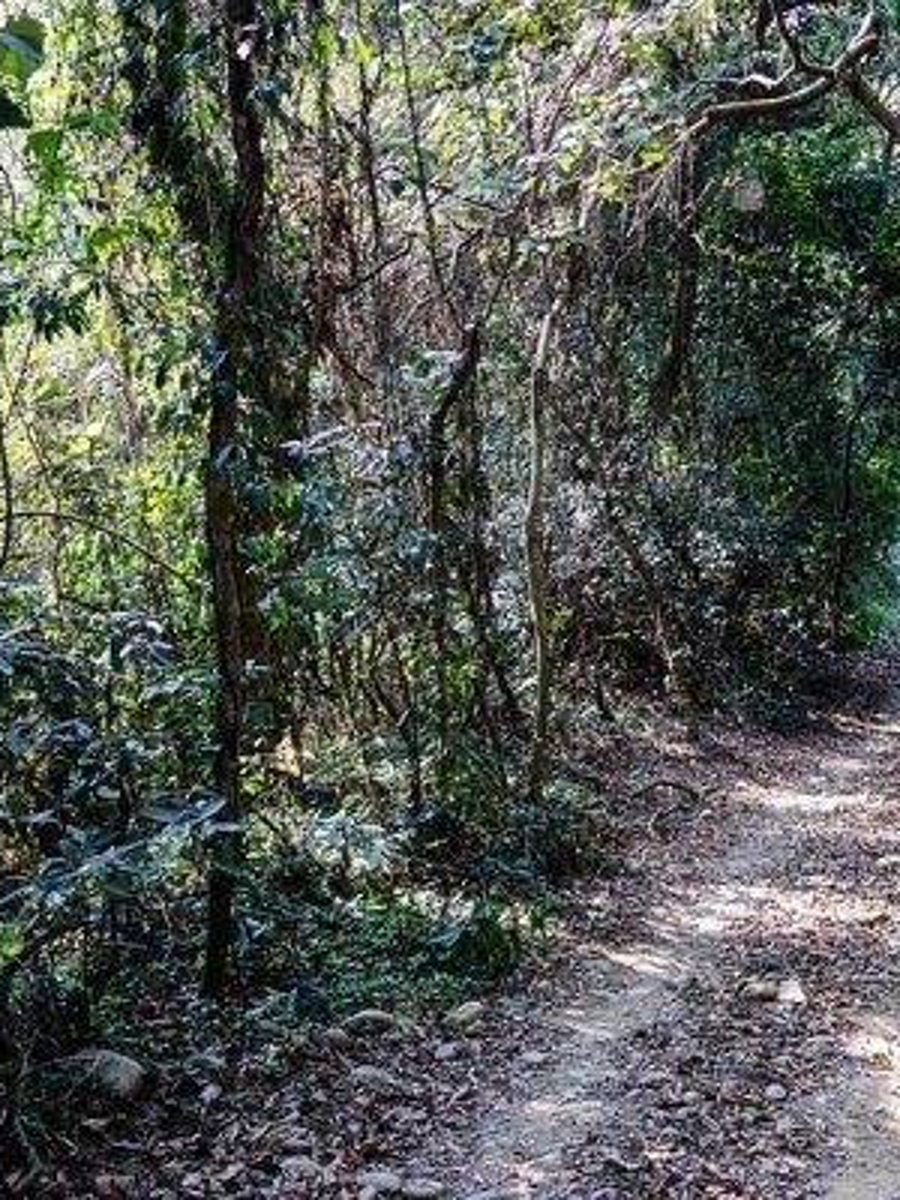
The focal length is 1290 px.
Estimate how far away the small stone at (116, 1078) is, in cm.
431.6
